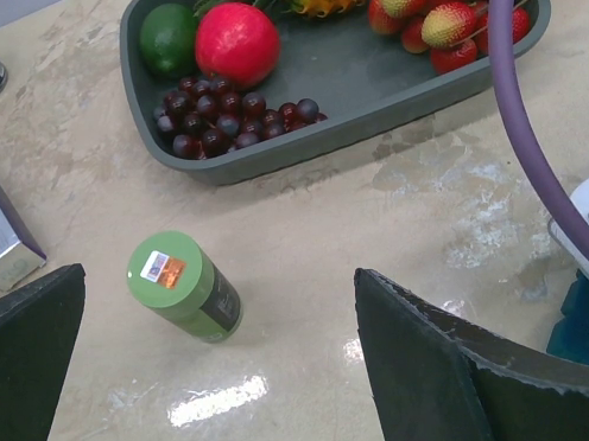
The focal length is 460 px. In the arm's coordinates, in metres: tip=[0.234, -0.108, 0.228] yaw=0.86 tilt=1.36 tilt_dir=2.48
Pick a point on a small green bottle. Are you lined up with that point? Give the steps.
Small green bottle: at (184, 286)
Where the gripper would land if it went straight down: (306, 378)
Error right in the picture: about -0.055 m
Error up in the picture: about 0.039 m
Picture right, in the arm's axes = (cos(yaw), sin(yaw)) = (cos(0.86), sin(0.86)) = (0.652, 0.758)
Picture up, in the arm's axes = (-sin(yaw), cos(yaw)) = (-0.758, 0.652)
Move = error right * picture right + error up * picture up = -0.055 * (0.652, 0.758) + 0.039 * (-0.758, 0.652) = (-0.065, -0.016) m
Goal = tip + move = (0.234, -0.108) + (-0.065, -0.016) = (0.169, -0.124) m
Length of the move = sqrt((-0.065)^2 + (-0.016)^2) = 0.067 m
Lined up (within 0.02 m)? 0.067 >= 0.02, so no
